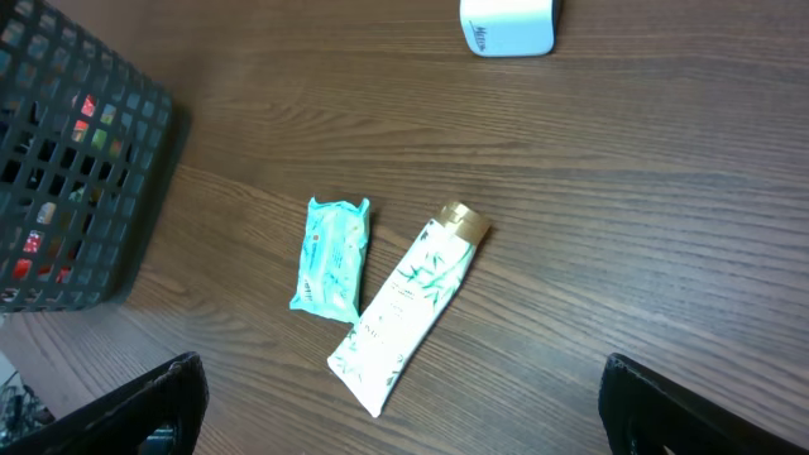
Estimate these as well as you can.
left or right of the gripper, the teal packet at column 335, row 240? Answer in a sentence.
For alignment with the teal packet at column 335, row 240, the direction of travel is left.

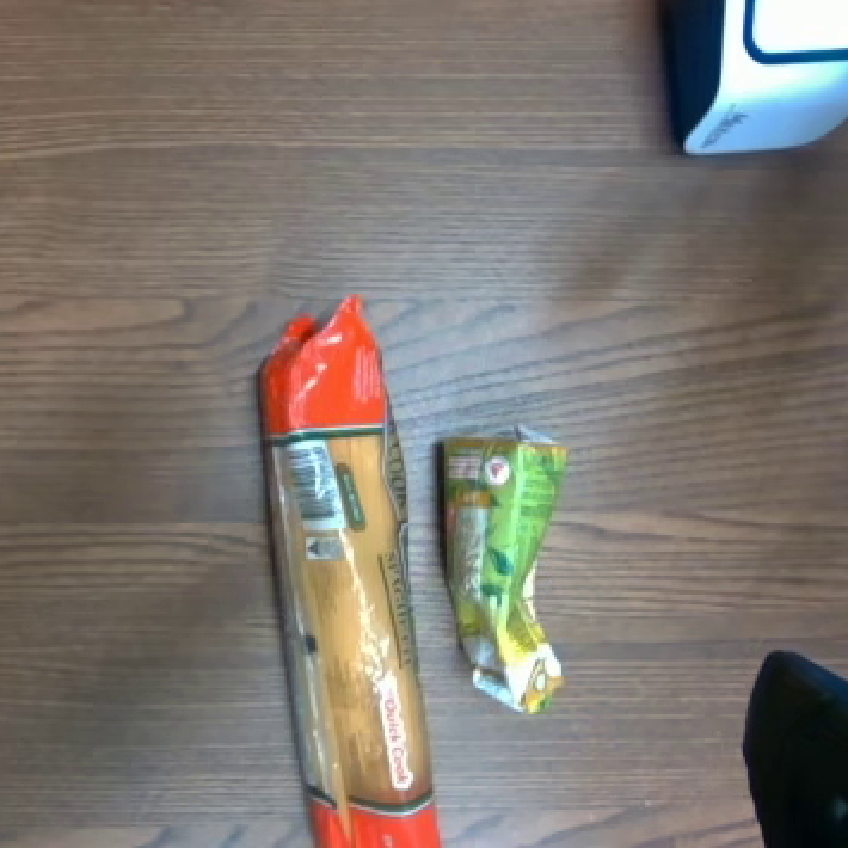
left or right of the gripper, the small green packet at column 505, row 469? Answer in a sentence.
For alignment with the small green packet at column 505, row 469, the direction of travel is right.

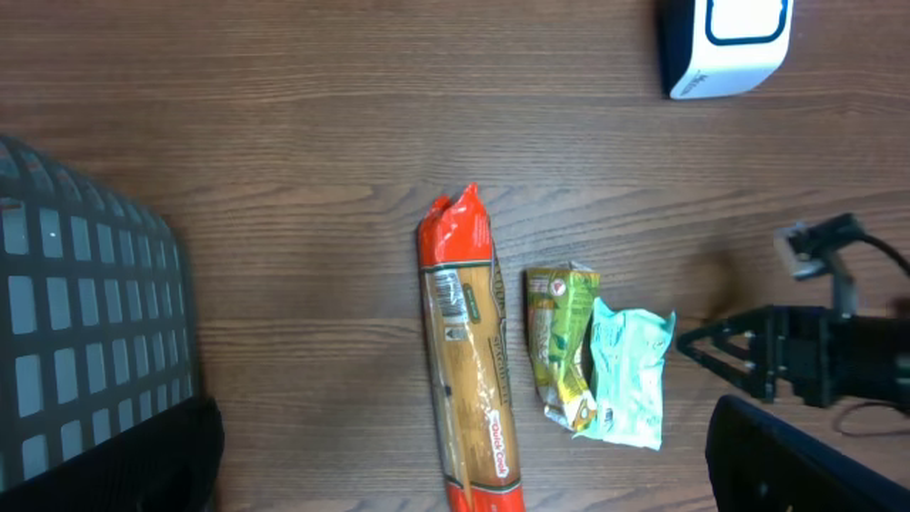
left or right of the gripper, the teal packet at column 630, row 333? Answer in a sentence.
For alignment with the teal packet at column 630, row 333, the direction of travel is right.

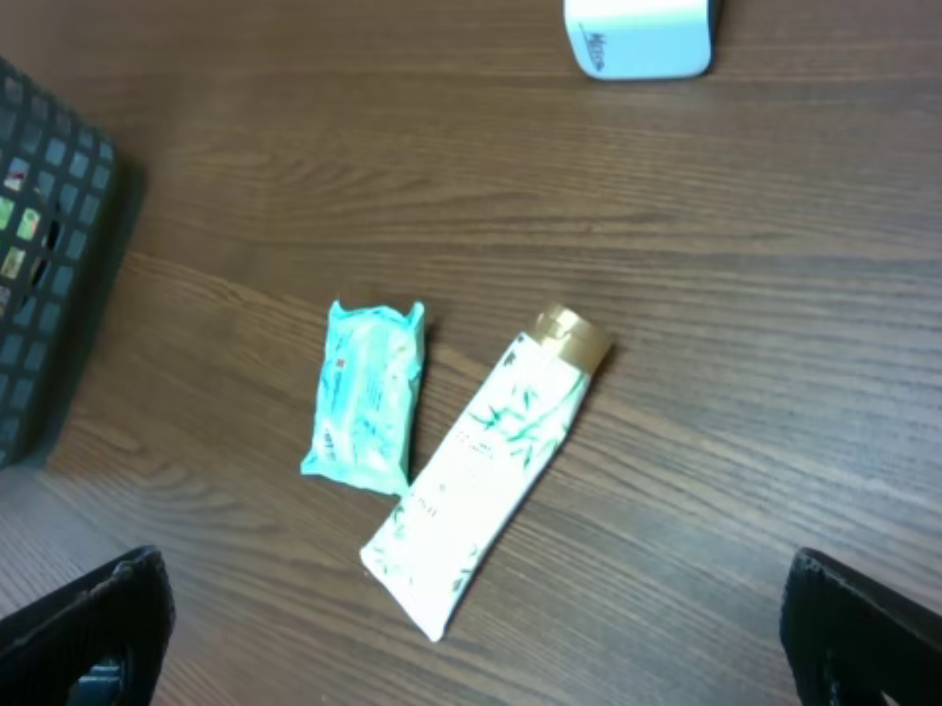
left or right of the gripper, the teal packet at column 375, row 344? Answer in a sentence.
For alignment with the teal packet at column 375, row 344, the direction of travel is left.

